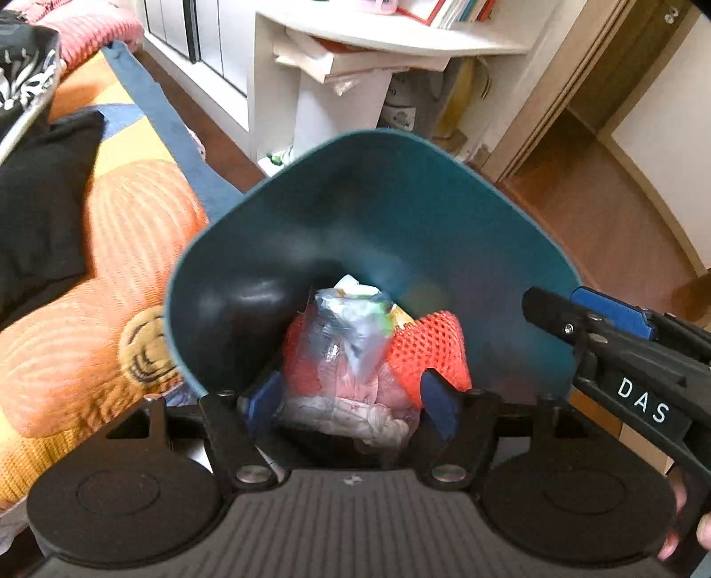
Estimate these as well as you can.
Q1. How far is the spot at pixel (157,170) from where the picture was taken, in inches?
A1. About 9in from the camera.

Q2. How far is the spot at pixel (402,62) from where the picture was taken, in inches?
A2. About 18in from the camera.

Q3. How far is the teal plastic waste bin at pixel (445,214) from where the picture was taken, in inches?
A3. About 10in from the camera.

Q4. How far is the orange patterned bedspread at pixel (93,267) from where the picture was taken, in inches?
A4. About 8in from the camera.

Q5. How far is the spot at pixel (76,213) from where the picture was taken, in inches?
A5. About 8in from the camera.

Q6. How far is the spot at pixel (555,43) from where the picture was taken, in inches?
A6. About 19in from the camera.

